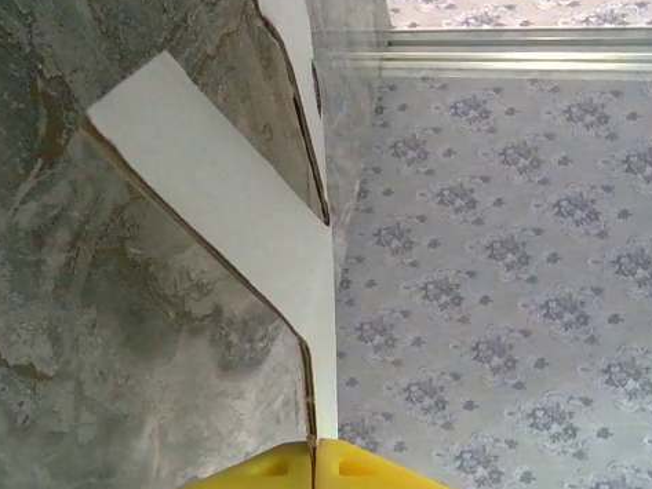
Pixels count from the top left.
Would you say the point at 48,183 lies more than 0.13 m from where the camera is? yes
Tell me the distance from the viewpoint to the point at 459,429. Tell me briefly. Roughly 0.568 m from the viewpoint.
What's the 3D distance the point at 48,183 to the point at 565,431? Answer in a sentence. It comes to 0.535 m.
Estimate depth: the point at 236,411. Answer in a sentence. It's about 0.352 m away.
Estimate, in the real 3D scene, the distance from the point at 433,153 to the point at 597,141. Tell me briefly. Somewhere around 0.182 m.
